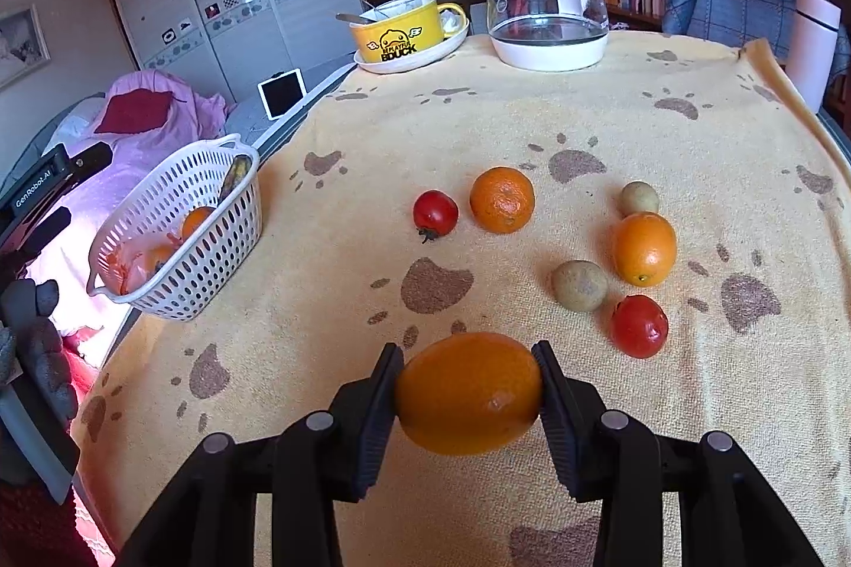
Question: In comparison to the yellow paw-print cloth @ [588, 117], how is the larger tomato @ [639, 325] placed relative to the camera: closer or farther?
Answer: closer

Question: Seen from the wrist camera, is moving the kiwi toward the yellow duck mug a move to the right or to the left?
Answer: left

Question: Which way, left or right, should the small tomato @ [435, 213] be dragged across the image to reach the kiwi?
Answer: right

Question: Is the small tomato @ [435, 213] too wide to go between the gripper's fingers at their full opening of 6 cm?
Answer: No

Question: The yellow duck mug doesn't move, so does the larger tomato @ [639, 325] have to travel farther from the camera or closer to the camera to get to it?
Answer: farther

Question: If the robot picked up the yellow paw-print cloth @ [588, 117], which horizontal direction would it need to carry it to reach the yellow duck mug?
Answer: left

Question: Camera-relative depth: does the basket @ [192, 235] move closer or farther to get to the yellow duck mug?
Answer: farther

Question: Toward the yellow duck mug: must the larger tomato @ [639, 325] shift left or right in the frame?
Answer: left

